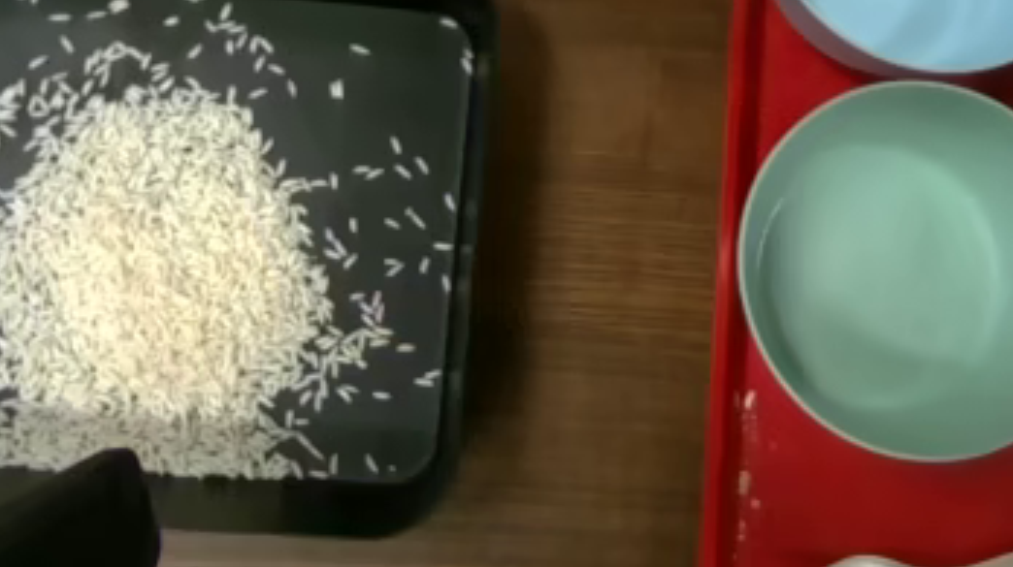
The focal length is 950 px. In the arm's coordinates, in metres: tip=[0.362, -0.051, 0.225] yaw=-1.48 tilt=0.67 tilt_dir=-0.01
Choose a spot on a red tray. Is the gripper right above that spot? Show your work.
Red tray: pixel (813, 501)
Where the gripper would land: (555, 406)
Gap right in the image ~ 0.089 m
Gap up in the image ~ -0.032 m
Image right, in the arm's axes = (cos(yaw), sin(yaw)) = (cos(-1.48), sin(-1.48)) = (0.091, -0.996)
Image up, in the arm's axes = (-sin(yaw), cos(yaw)) = (0.996, 0.091)
Move = gap right * image right + gap up * image up = 0.089 * (0.091, -0.996) + (-0.032) * (0.996, 0.091) = (-0.024, -0.092) m
Goal = tip + move = (0.362, -0.051) + (-0.024, -0.092) = (0.338, -0.143) m
Distance to move = sqrt((-0.024)**2 + (-0.092)**2) = 0.095 m
Lined up (within 0.02 m)? 0.095 >= 0.02, so no
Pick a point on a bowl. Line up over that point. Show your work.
Bowl: pixel (924, 268)
Where the gripper would land: (555, 406)
Gap right in the image ~ 0.132 m
Gap up in the image ~ 0.049 m
Image right, in the arm's axes = (cos(yaw), sin(yaw)) = (cos(-1.48), sin(-1.48)) = (0.091, -0.996)
Image up, in the arm's axes = (-sin(yaw), cos(yaw)) = (0.996, 0.091)
Move = gap right * image right + gap up * image up = 0.132 * (0.091, -0.996) + 0.049 * (0.996, 0.091) = (0.061, -0.127) m
Goal = tip + move = (0.362, -0.051) + (0.061, -0.127) = (0.423, -0.178) m
Distance to move = sqrt(0.061**2 + (-0.127)**2) = 0.141 m
Lined up already (within 0.02 m)? 0.141 >= 0.02, so no
